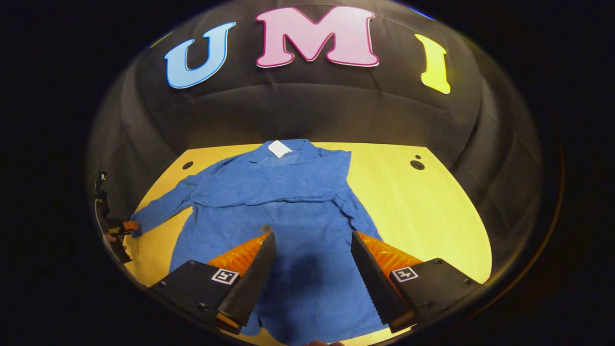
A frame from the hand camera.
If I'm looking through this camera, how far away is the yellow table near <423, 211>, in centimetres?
about 28.1 centimetres
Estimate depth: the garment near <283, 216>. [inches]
about 12.1 inches
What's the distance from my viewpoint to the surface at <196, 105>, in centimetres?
about 41.4 centimetres
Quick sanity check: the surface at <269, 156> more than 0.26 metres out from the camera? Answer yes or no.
yes
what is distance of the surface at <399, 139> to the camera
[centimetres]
about 50.7 centimetres
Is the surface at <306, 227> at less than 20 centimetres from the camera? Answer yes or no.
no
